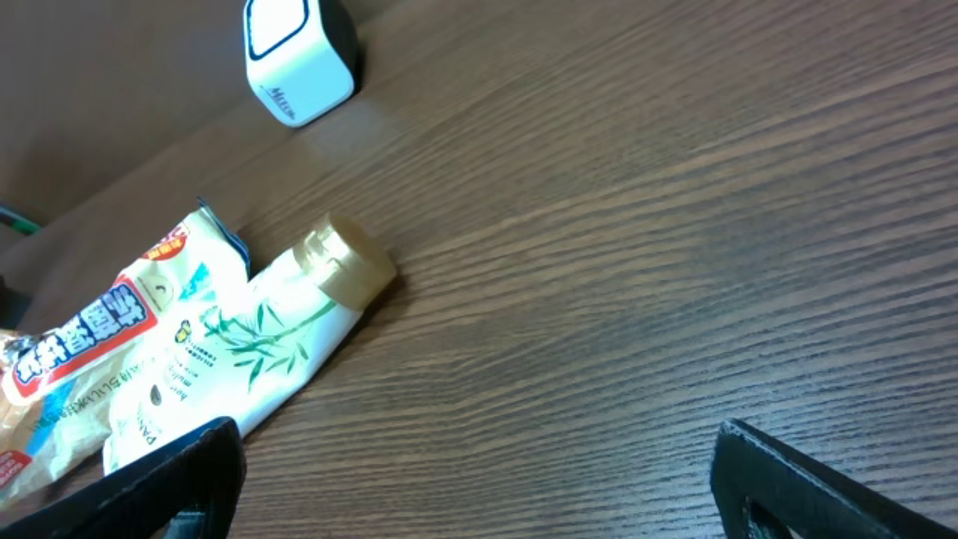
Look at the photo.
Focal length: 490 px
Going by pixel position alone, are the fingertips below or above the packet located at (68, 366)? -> Below
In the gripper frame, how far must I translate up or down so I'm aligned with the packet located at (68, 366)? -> Down: 10.9 centimetres
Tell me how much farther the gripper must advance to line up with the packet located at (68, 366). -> 17.3 centimetres
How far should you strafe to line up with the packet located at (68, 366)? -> Left: 25.5 centimetres
